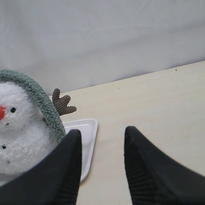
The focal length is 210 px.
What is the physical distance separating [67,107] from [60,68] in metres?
0.324

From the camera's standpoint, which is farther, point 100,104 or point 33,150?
point 100,104

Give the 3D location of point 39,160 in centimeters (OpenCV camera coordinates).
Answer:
(-11.0, 10.1, 37.0)

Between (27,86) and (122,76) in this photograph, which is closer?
(27,86)

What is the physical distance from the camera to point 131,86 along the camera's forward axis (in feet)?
2.106

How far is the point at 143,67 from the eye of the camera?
690 millimetres

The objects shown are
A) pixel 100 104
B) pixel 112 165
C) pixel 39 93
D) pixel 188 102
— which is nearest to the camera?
pixel 39 93

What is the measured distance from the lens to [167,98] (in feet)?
1.755

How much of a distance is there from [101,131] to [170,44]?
364mm

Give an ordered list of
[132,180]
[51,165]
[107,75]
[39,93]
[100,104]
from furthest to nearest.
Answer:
[107,75] → [100,104] → [39,93] → [132,180] → [51,165]

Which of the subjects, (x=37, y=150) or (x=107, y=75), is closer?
(x=37, y=150)

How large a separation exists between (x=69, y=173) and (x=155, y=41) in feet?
2.066

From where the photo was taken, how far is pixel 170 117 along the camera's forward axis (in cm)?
46.9

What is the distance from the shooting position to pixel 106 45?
2.135ft

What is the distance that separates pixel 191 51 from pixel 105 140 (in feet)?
1.358

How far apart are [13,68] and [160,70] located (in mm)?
486

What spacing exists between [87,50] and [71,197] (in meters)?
0.609

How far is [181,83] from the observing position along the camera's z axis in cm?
58.5

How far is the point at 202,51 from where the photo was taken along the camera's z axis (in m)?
0.661

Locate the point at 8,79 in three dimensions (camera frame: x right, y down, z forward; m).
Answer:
(-0.160, -0.040, 0.353)

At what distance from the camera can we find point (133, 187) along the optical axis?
100mm

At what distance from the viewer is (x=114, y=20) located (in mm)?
612

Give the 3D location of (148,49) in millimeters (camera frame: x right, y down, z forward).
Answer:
(144, -165, 659)
